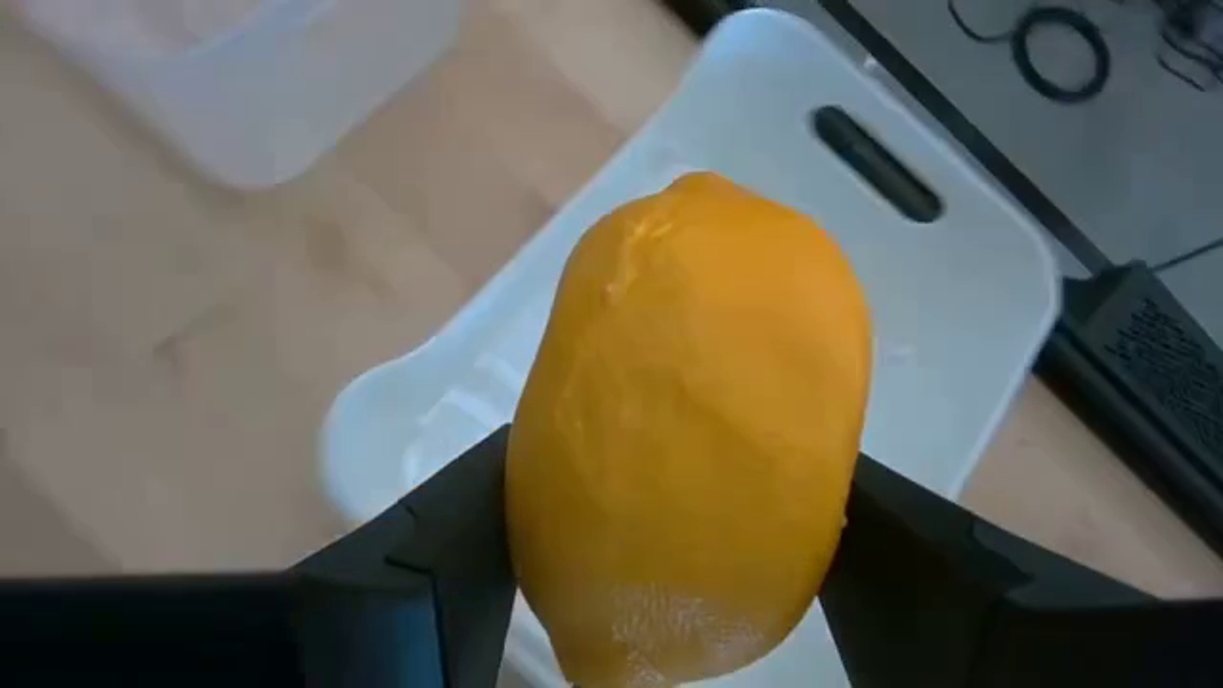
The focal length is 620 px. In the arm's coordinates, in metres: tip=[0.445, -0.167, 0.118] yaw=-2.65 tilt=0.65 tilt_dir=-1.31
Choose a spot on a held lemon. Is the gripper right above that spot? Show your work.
Held lemon: at (692, 413)
Where the gripper would land: (676, 453)
Gap right in the image: about -0.008 m, ignoring height (the point only appears right of the landing spot because of the viewpoint)
Gap up in the image: about 0.001 m
Image right, in the arm's axes = (cos(yaw), sin(yaw)) = (cos(-2.65), sin(-2.65)) = (-0.882, -0.472)
Image up, in the arm's axes = (-sin(yaw), cos(yaw)) = (0.472, -0.882)
Move = gap right * image right + gap up * image up = -0.008 * (-0.882, -0.472) + 0.001 * (0.472, -0.882) = (0.008, 0.003) m
New position = tip + move = (0.445, -0.167) + (0.008, 0.003) = (0.453, -0.164) m
Distance to move = sqrt(0.008^2 + 0.003^2) = 0.009 m
Lined up (within 0.02 m)? 0.009 < 0.02, so yes
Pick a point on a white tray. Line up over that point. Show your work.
White tray: at (939, 287)
Where the gripper would land: (676, 453)
Gap right in the image: about 0.125 m
Gap up in the image: about 0.073 m
Image right, in the arm's axes = (cos(yaw), sin(yaw)) = (cos(-2.65), sin(-2.65)) = (-0.882, -0.472)
Image up, in the arm's axes = (-sin(yaw), cos(yaw)) = (0.472, -0.882)
Move = gap right * image right + gap up * image up = 0.125 * (-0.882, -0.472) + 0.073 * (0.472, -0.882) = (-0.076, -0.123) m
New position = tip + move = (0.445, -0.167) + (-0.076, -0.123) = (0.369, -0.290) m
Distance to move = sqrt((-0.076)^2 + (-0.123)^2) = 0.145 m
Lined up before the move (within 0.02 m)? 0.145 >= 0.02, so no
